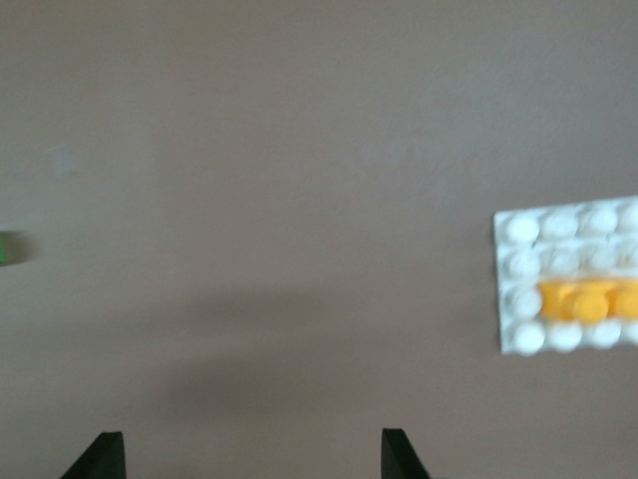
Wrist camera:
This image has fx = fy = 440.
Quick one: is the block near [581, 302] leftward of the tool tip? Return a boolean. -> false
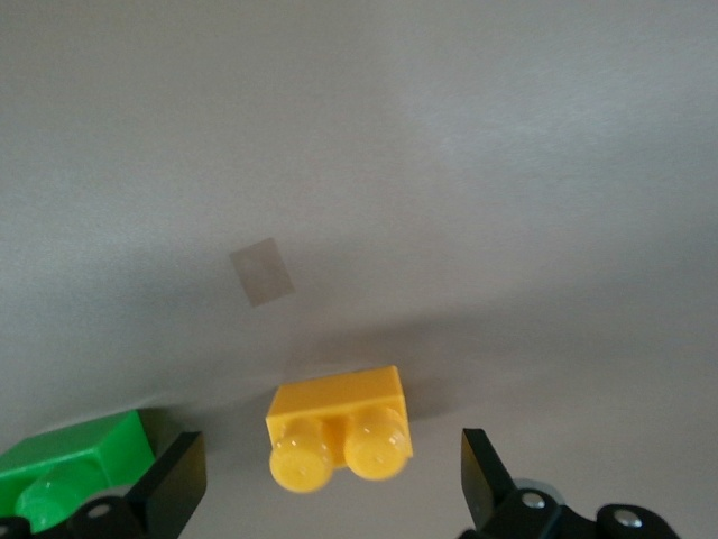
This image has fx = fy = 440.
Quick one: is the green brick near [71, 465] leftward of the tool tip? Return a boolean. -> true
